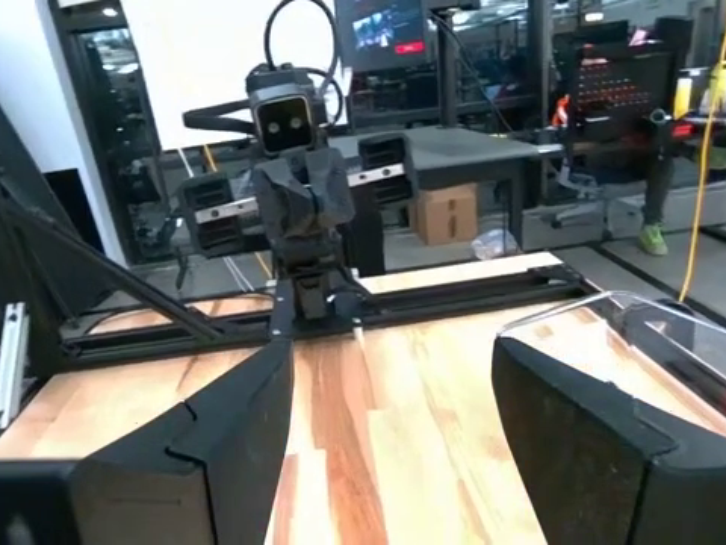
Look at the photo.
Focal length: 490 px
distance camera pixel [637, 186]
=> The camera is separated from pixel [637, 186] by 3.17 m.
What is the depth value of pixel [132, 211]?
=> Measured from the camera, pixel [132, 211] is 3.43 m away.
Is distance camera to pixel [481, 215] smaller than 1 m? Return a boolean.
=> False
